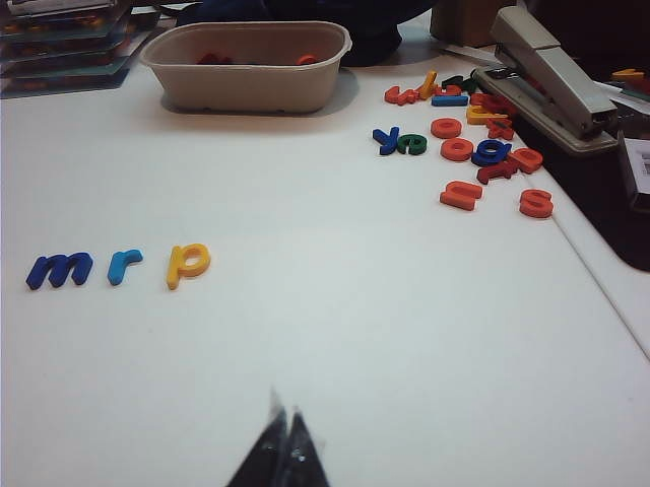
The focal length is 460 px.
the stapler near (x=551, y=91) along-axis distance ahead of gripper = 30.7cm.
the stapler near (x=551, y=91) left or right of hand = Right.
